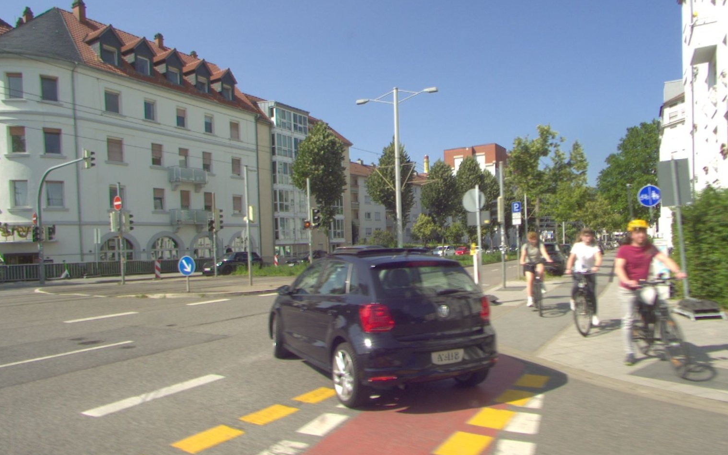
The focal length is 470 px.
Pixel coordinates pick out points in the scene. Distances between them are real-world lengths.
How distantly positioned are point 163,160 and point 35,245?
11019mm

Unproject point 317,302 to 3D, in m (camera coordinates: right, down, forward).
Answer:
(-0.51, 0.80, 5.25)

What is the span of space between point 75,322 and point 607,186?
273 ft

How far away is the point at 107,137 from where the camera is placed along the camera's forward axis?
36.0 m

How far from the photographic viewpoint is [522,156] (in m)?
20.0

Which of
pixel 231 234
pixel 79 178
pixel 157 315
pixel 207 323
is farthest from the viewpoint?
pixel 231 234

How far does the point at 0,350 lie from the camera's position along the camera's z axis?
735 cm

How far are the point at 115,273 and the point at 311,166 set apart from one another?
48.9 ft

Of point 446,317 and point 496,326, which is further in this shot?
point 496,326

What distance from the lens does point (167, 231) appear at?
3956 cm

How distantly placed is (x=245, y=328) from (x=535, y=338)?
17.5ft

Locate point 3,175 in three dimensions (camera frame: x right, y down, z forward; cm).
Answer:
(-2376, -324, 3295)

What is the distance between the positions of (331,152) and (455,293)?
29.9m

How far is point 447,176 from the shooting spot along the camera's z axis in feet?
167

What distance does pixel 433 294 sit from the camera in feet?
15.7

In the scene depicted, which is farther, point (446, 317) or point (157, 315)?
point (157, 315)

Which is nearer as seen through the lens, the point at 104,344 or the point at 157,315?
the point at 104,344

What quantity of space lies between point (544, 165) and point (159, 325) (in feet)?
52.7

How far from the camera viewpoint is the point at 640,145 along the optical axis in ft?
242

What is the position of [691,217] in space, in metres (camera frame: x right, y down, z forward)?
(7.02, -0.22, 9.74)

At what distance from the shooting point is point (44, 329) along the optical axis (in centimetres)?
911

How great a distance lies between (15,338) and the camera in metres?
8.29

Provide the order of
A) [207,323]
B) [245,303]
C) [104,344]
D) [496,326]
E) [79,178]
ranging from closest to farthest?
1. [496,326]
2. [104,344]
3. [207,323]
4. [245,303]
5. [79,178]
